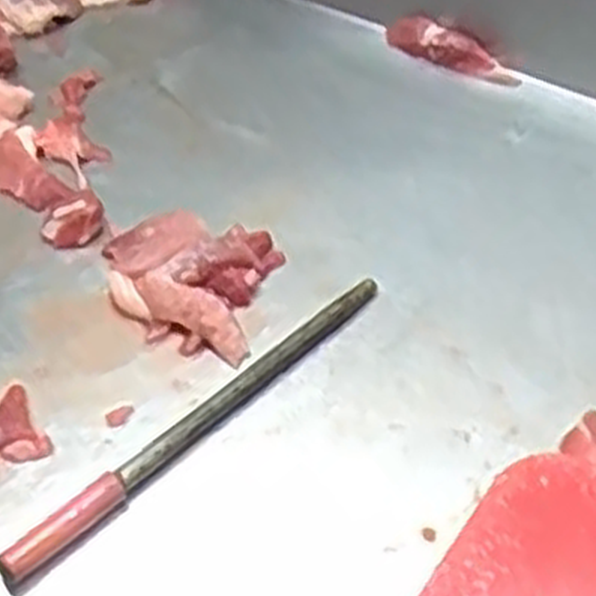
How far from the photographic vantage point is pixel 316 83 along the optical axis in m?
0.820

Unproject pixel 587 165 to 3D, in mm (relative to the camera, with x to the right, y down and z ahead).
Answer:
(193, -88, 723)

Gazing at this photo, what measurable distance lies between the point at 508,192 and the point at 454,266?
7.3 centimetres

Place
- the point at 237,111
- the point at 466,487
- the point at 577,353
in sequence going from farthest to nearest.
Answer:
the point at 237,111 > the point at 577,353 > the point at 466,487

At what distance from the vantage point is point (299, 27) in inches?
34.21

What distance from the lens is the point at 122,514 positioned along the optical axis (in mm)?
549

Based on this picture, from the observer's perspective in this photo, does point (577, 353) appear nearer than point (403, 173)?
Yes

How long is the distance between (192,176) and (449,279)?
20.0cm

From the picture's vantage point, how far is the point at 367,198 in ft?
2.354

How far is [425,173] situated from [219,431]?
25.0 centimetres

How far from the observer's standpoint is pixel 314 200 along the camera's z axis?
2.377 ft

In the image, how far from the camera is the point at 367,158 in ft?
2.468

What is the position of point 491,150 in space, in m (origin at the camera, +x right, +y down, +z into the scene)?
(0.132, -0.101, 0.739)

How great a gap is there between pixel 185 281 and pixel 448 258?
164 millimetres

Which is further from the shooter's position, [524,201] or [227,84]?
[227,84]

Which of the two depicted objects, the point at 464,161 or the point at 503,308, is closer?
the point at 503,308

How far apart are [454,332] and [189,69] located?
1.082 feet

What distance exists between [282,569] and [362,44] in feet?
1.520

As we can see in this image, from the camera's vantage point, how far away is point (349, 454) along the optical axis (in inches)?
22.76

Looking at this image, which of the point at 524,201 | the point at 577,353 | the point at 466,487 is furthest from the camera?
the point at 524,201

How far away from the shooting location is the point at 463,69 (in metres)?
0.797

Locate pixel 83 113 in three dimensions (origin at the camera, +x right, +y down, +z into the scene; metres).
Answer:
(-0.161, -0.139, 0.794)

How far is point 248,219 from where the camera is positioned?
71.7 centimetres
